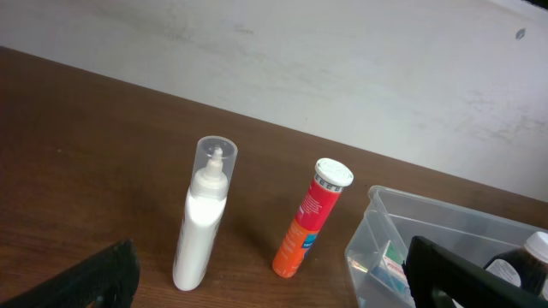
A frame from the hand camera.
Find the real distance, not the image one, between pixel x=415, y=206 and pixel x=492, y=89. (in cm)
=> About 48.5 centimeters
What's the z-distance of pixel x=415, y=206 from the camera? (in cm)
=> About 32.2 centimeters
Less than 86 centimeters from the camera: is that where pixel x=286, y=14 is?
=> Yes
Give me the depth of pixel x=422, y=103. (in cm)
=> About 62.6 centimeters
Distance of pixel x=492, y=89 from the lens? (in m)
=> About 0.617 meters
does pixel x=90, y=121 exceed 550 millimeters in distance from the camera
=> No
